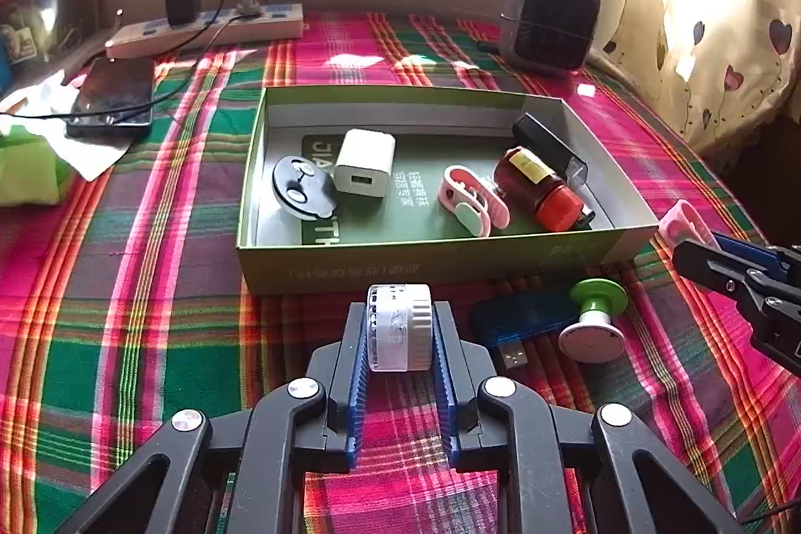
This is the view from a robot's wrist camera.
Input: Does the white charger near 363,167 span less than 2 cm in width?
Output: no
Input: I need the plaid cloth near 95,315 at the white charger. Do I move it left or right in the picture?
Output: right
Input: The white charger: which way does the phone have to move to get there, right or left?
Output: right
Input: Relative to the phone, is the plaid cloth near 95,315 farther from or closer to the camera?
Output: closer
Input: In this photo, which way must the phone travel vertically to reach the plaid cloth near 95,315: up or down?
Output: down
